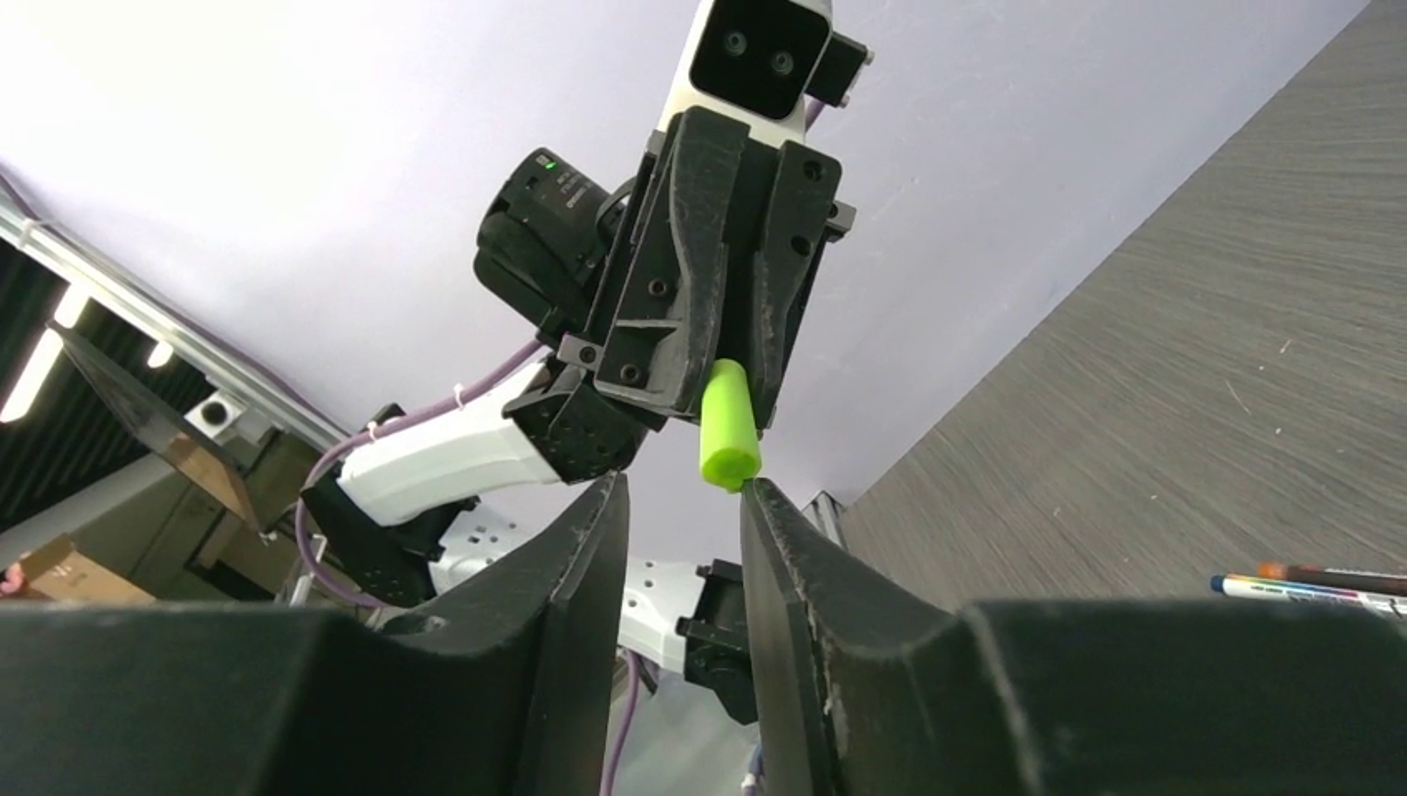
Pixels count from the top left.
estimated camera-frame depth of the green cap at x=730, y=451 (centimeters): 14.0
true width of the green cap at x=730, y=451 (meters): 0.012
